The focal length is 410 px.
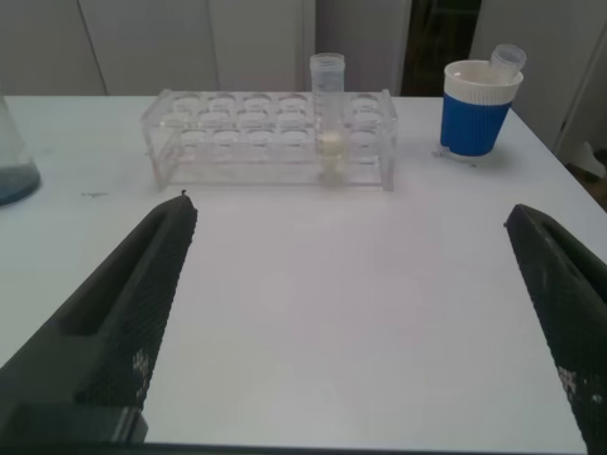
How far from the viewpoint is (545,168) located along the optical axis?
0.44 meters

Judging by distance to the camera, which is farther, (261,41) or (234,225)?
(261,41)

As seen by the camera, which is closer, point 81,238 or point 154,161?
point 81,238

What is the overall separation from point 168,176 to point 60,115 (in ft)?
0.84

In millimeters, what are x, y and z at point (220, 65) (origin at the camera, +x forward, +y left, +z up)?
(1326, 264, 520)

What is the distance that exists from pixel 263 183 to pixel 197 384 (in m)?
0.22

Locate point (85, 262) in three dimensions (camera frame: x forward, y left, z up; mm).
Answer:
(341, 179, -29)

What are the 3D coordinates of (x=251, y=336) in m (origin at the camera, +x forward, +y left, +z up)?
(0.280, 0.035, -0.074)

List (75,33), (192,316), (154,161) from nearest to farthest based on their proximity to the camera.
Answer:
(192,316)
(154,161)
(75,33)

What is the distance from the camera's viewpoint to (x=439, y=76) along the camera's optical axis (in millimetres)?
2602

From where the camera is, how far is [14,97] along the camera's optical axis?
2.011ft

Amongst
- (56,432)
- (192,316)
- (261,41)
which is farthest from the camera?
(261,41)

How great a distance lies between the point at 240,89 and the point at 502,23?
908 mm

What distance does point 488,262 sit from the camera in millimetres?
329

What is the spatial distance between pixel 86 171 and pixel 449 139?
1.310ft

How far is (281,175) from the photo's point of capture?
424mm

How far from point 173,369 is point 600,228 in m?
0.37

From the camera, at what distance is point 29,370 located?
0.230ft

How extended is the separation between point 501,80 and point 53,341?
0.45 m

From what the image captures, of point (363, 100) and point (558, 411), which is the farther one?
point (363, 100)

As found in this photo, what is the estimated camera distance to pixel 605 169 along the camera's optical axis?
5.299 feet

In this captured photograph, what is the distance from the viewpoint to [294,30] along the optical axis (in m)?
1.02

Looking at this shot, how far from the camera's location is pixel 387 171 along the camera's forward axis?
1.316 feet
